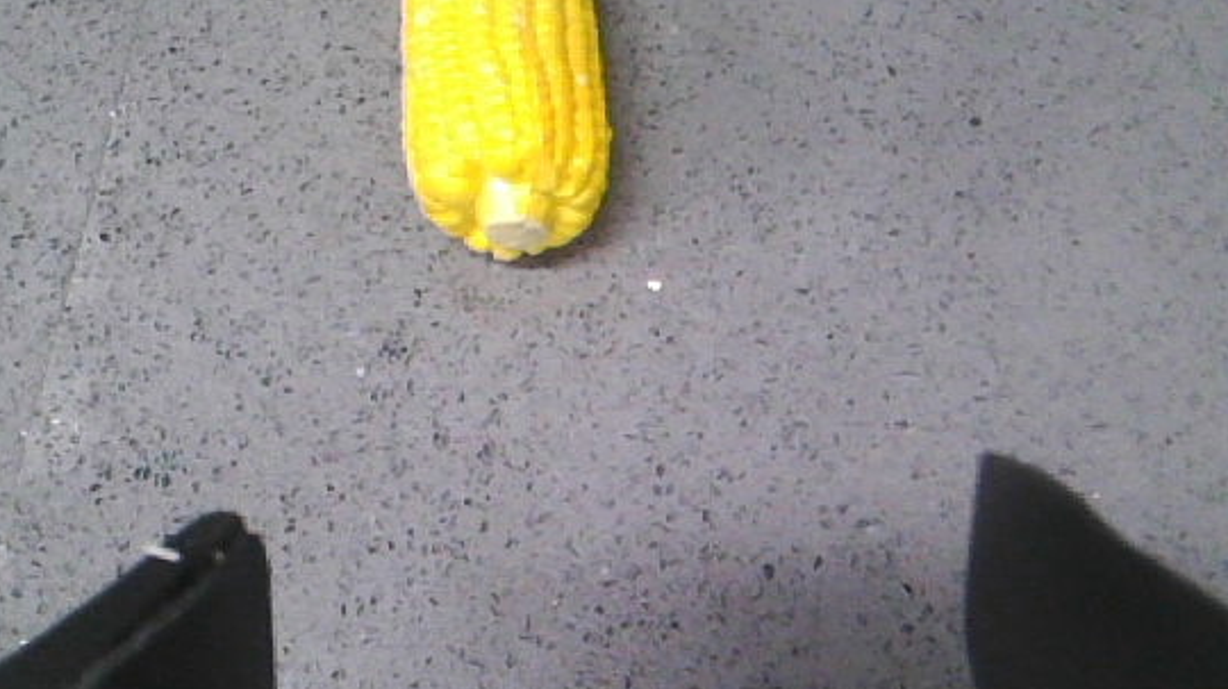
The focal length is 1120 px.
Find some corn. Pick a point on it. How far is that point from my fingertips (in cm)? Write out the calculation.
Where the fingertips would meet: pixel (633, 585), depth ≈ 11.7 cm
Corn: pixel (501, 12), depth ≈ 26.8 cm
Ahead = object depth − fingertip depth = 26.8 − 11.7 = 15.1 cm
Right of the fingertips ≈ -2.8 cm
Down from the fingertips ≈ -9.5 cm
Distance = √(ahead² + right² + down²) = √(15.1² + (-2.8)² + (-9.5)²) = 18.1 cm
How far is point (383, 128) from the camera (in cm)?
30.9
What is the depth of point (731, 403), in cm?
27.3
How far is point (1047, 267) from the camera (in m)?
0.29
